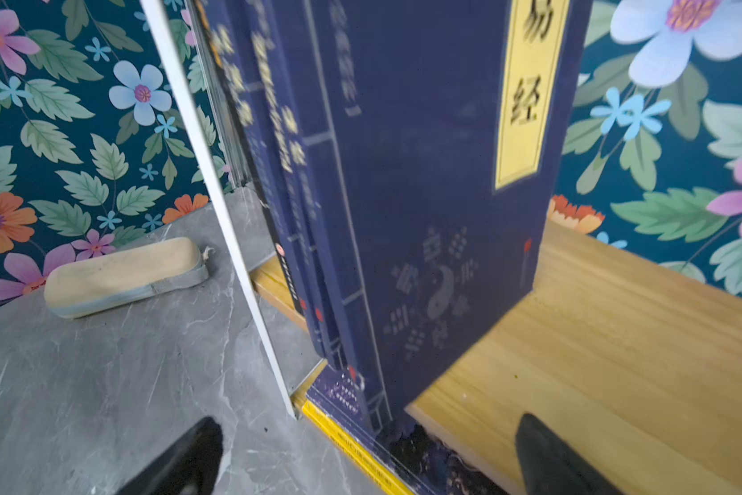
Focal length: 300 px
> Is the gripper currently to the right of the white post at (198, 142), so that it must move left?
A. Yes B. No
A. Yes
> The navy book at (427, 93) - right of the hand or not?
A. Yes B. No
A. Yes
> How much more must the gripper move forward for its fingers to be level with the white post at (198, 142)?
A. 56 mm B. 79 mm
B. 79 mm
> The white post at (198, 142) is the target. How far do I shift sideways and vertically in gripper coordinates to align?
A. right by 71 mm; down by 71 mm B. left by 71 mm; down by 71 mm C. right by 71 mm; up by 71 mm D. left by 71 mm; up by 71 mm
D. left by 71 mm; up by 71 mm
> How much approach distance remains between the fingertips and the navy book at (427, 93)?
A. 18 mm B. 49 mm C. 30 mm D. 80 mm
B. 49 mm
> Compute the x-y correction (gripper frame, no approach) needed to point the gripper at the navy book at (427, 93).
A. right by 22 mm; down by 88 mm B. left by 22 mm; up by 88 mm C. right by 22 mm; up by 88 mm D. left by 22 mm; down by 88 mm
C. right by 22 mm; up by 88 mm
